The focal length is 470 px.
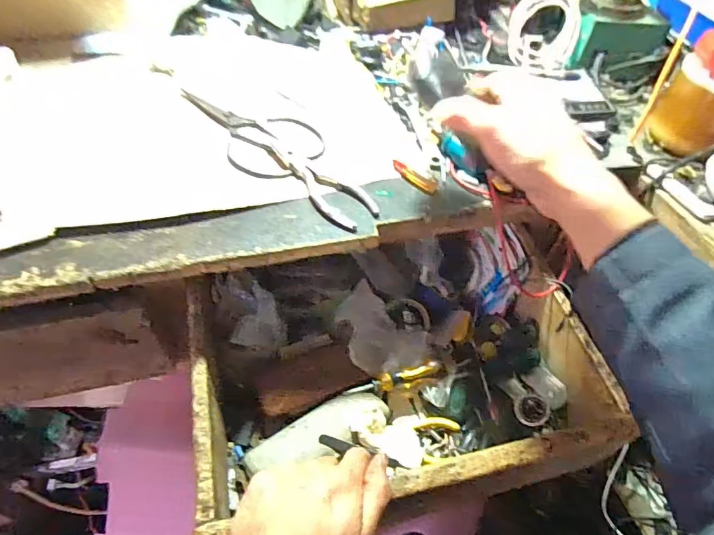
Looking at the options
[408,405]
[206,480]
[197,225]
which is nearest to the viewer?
[206,480]

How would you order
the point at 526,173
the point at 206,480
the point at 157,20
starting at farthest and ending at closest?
1. the point at 157,20
2. the point at 206,480
3. the point at 526,173

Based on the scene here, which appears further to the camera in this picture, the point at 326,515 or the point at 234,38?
the point at 234,38

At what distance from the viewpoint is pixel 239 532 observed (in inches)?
13.26

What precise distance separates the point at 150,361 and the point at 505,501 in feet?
2.207

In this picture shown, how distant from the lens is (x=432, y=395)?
19.94 inches

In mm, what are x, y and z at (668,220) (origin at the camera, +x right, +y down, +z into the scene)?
(324, -48, 476)

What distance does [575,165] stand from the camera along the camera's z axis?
1.026 feet

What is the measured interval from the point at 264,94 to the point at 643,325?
1.529ft

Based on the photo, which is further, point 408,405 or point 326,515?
point 408,405

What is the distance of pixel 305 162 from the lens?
1.581 ft

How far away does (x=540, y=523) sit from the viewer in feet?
2.625

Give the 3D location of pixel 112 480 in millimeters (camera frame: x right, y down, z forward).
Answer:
(-365, 320, 702)

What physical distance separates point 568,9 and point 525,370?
45.9 cm

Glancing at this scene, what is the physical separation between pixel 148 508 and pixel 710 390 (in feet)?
2.650

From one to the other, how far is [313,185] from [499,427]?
0.318m

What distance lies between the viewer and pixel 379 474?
1.193 feet

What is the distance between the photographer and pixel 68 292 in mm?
395

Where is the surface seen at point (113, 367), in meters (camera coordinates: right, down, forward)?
(-0.270, 0.113, 0.527)

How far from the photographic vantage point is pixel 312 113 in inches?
21.76

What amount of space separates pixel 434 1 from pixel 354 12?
110 mm

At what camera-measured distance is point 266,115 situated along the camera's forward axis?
0.543 meters

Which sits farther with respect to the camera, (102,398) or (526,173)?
(102,398)
